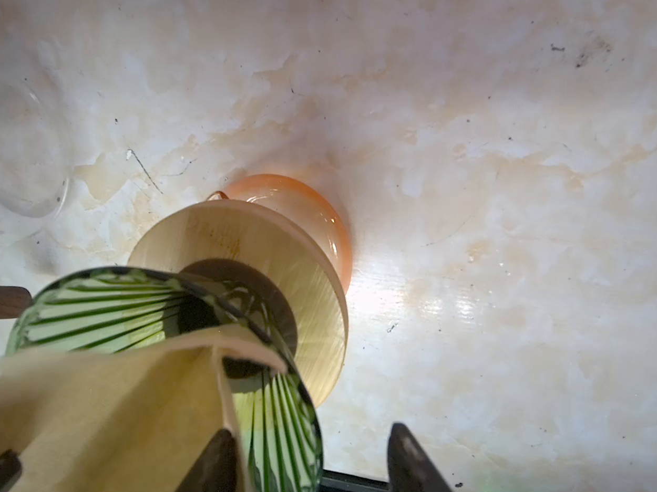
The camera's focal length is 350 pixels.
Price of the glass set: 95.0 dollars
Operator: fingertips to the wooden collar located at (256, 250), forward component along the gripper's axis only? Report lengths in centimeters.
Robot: ~6.0 cm.
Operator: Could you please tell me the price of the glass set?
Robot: The glass set is priced at 95.0 dollars.
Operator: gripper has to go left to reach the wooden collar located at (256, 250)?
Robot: Yes.
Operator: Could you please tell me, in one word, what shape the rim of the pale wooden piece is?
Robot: Round
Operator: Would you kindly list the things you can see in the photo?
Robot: I can see a tan paper-like piece, a green ribbed cone, a pale wooden piece, an orange-tinted glass item, a clear glass item and dark gripper fingers, above a pale marbled surface.
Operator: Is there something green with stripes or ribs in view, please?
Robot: Yes, there is a green ribbed, cone-like object in view.
